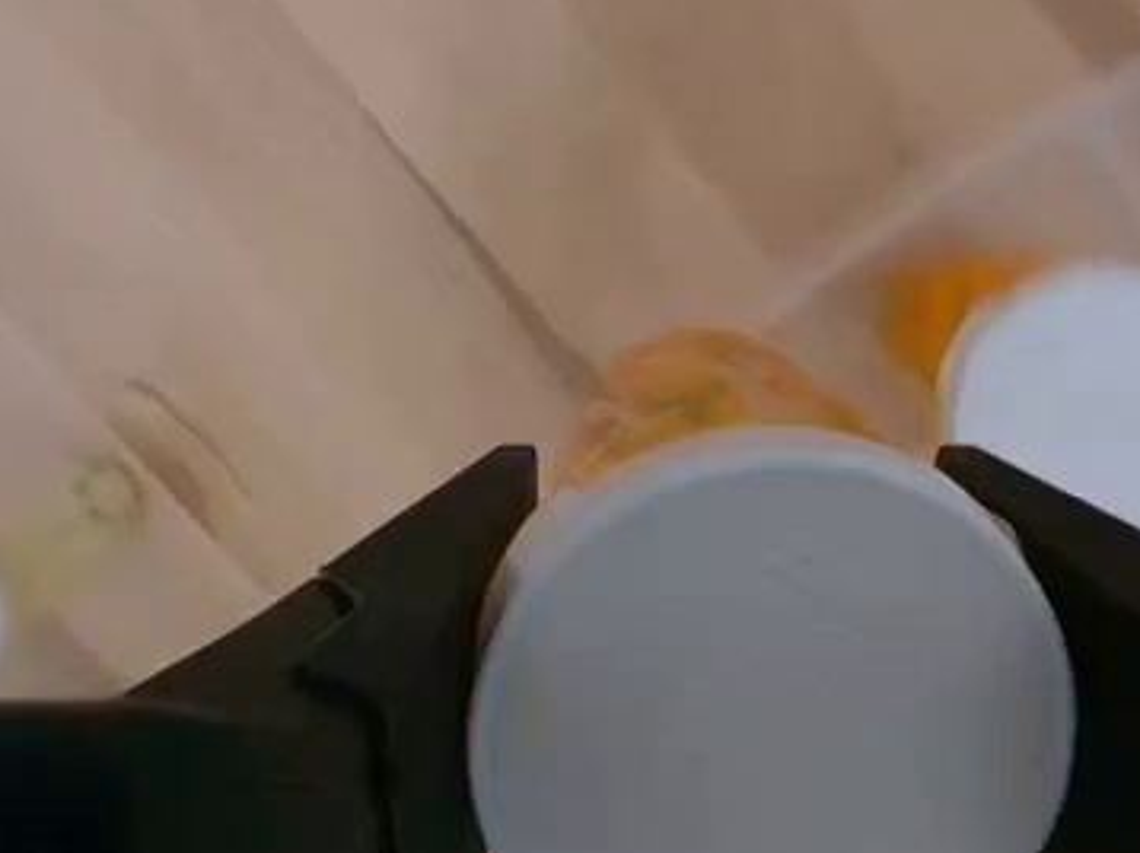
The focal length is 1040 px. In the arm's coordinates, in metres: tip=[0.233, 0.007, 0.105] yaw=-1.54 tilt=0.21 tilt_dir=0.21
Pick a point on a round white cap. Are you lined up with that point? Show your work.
Round white cap: at (775, 701)
Where the gripper would land: (753, 485)
Offset right in the image ≈ -0.001 m
Offset up in the image ≈ -0.003 m
Image right, in the arm's axes = (cos(yaw), sin(yaw)) = (cos(-1.54), sin(-1.54)) = (0.031, -1.000)
Image up, in the arm's axes = (-sin(yaw), cos(yaw)) = (1.000, 0.031)
Move = offset right × image right + offset up × image up = -0.001 × (0.031, -1.000) + (-0.003) × (1.000, 0.031) = (-0.003, 0.001) m
New position = tip + move = (0.233, 0.007) + (-0.003, 0.001) = (0.230, 0.008) m
Distance to move = √((-0.003)² + 0.001²) = 0.003 m
Lined up (within 0.02 m)? 0.003 < 0.02, so yes
